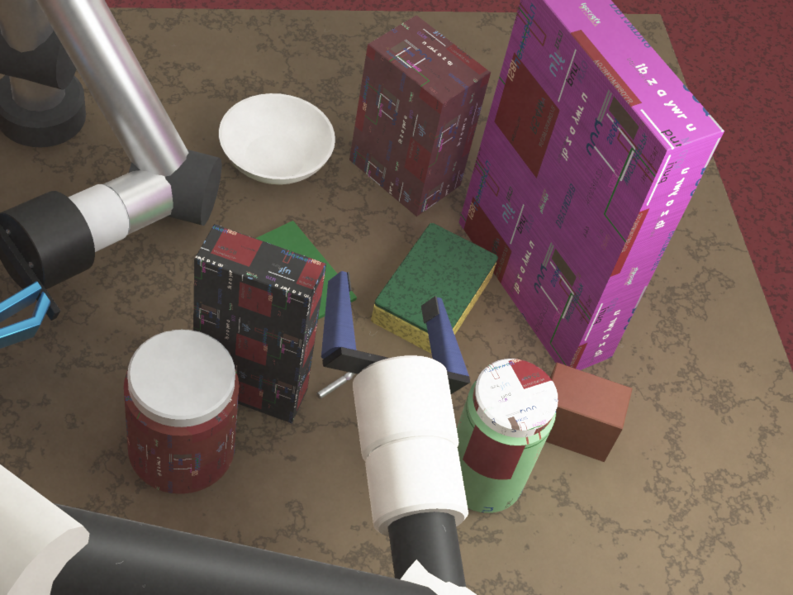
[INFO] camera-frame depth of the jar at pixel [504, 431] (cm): 95
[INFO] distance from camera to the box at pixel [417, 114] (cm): 115
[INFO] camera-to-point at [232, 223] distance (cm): 120
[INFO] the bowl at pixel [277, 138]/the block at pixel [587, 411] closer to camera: block
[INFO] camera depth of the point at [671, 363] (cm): 118
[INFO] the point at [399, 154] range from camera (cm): 120
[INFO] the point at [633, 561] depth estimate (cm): 105
